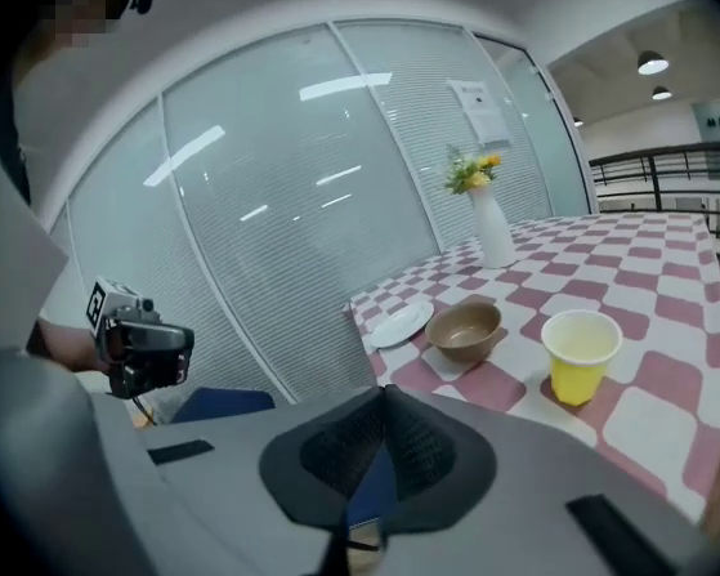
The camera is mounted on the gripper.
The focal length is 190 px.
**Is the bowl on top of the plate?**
No, the bowl is sitting on the tablecloth.

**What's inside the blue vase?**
The vase is white; it holds yellow flowers.

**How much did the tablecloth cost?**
I can't tell its price from the photo.

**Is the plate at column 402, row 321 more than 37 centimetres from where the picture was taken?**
yes

